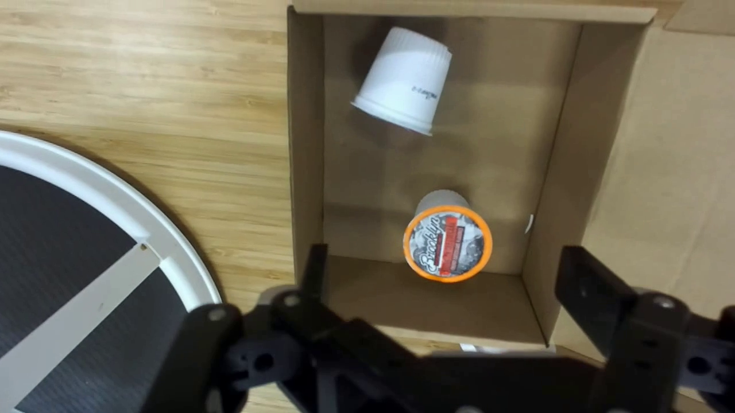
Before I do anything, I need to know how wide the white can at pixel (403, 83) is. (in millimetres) 38 millimetres
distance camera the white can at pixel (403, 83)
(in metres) 0.208 metres
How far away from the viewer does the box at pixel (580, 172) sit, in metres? 0.213 metres
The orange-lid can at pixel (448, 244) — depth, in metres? 0.243 metres
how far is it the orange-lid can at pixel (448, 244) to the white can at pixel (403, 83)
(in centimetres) 9.4 centimetres
